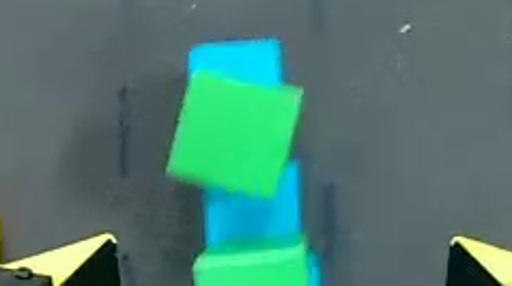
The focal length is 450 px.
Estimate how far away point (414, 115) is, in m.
0.175
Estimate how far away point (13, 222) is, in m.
0.177
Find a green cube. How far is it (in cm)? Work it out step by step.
Position in the image: (233, 134)
Opposite edges: (180, 122), (292, 145)
Size in the image = sqrt((292 - 180)**2 + (145 - 122)**2) = 114 px
Actual size ~ 3.1 cm
Distance from the camera = focal length * actual size / size in the image = 450 * 3.1 / 114 = 12.2 cm
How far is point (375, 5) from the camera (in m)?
0.184
